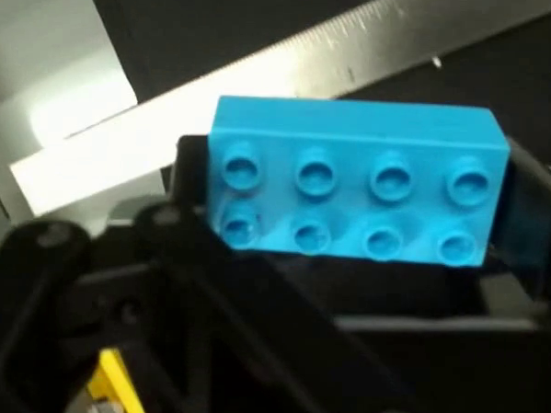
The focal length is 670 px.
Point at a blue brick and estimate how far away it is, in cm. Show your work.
Position in the image: (358, 180)
Endpoints: (352, 257), (361, 102)
Apparent size = sqrt((361 - 352)^2 + (257 - 102)^2) = 155 px
Actual size ≈ 3.6 cm
Distance from the camera = focal length * actual size / apparent size = 670 * 3.6 / 155 = 15.6 cm
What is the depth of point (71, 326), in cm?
11.2
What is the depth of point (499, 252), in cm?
15.6
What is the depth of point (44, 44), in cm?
33.3
